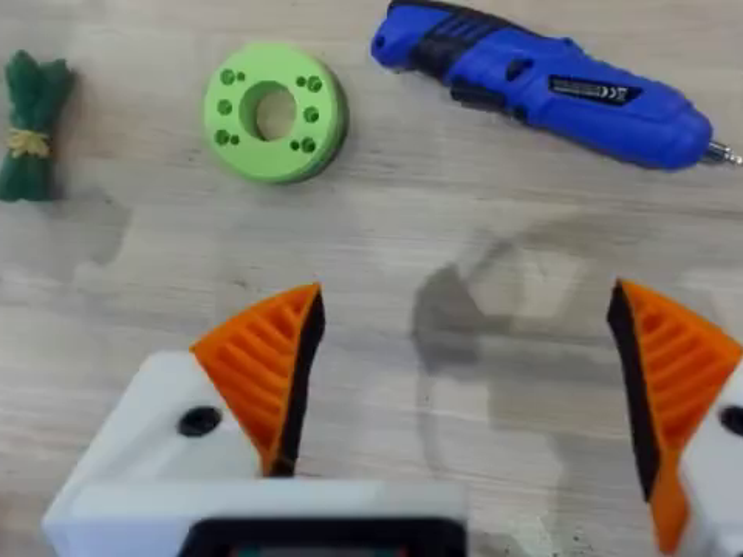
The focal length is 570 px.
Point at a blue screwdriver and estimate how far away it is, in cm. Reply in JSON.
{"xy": [516, 71], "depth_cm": 32.1}
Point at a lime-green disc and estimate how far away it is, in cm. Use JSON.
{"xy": [268, 67], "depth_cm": 35.6}
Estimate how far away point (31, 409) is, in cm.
40.5
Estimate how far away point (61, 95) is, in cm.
38.8
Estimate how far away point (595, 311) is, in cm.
35.8
